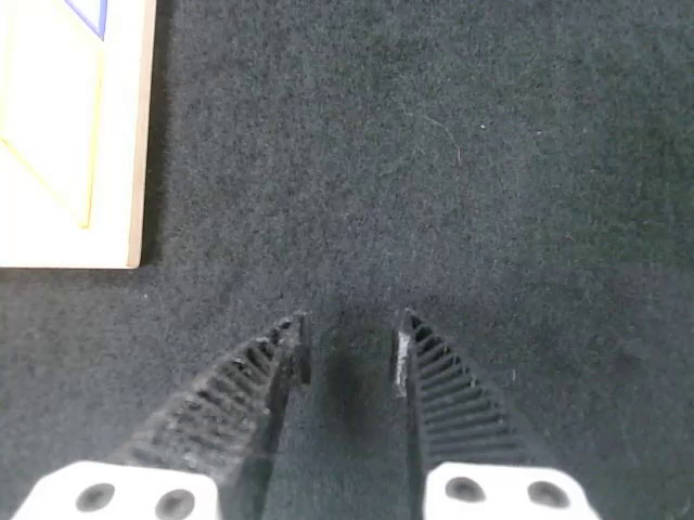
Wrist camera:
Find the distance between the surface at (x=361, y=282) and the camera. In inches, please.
5.7 inches
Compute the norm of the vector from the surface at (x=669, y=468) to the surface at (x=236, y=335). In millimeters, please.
132 millimeters
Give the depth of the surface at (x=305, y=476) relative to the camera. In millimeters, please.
142 millimeters
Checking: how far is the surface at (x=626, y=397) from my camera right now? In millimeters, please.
144 millimeters
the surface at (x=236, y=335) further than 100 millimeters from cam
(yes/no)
yes
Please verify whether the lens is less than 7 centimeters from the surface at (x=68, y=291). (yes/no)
no
